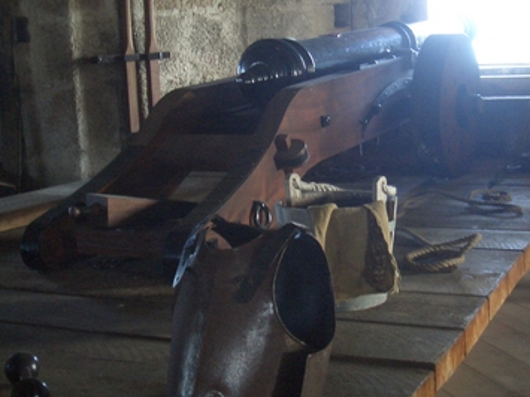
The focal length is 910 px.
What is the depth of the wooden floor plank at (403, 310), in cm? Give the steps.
Endpoints: (339, 309), (474, 318)
Physical size ≈ 31.1 cm
Size in pixels = sqrt((474 - 339)^2 + (318 - 309)^2) = 135 px
Depth = focal length * physical size / size in pixels = 910 * 31.1 / 135 = 209.6 cm
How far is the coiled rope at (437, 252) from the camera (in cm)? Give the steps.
Endpoints: (400, 230), (482, 236)
Physical size ≈ 22.5 cm
Size in pixels = sqrt((482 - 400)^2 + (236 - 230)^2) = 82 px
Depth = focal length * physical size / size in pixels = 910 * 22.5 / 82 = 249.7 cm
